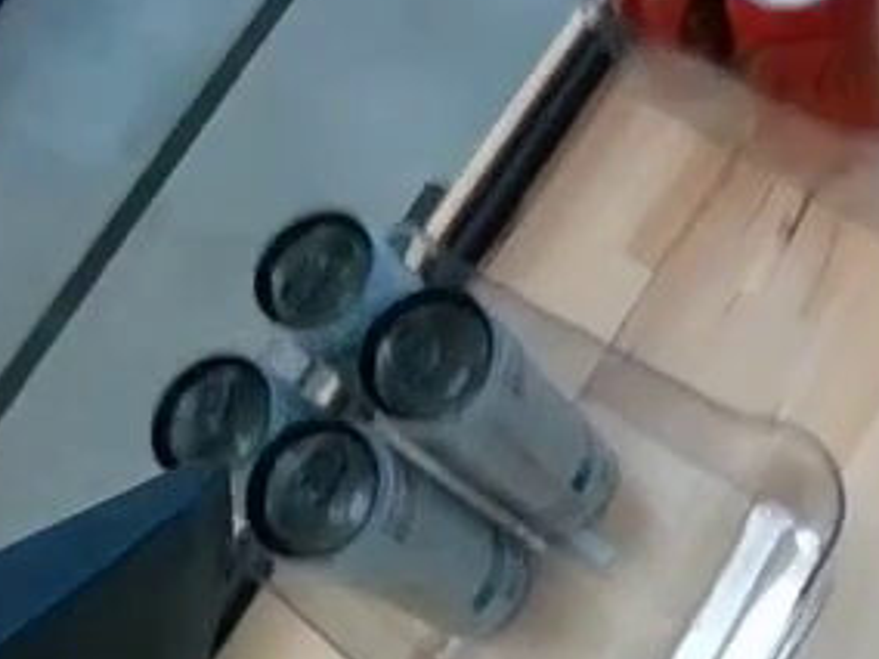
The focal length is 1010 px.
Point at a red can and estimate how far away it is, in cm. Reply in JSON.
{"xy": [806, 20], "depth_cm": 41.8}
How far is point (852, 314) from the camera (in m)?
0.48
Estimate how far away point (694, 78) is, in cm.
53.2
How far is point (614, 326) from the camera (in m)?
0.52
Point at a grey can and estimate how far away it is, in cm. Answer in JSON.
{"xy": [456, 385], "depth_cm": 35.5}
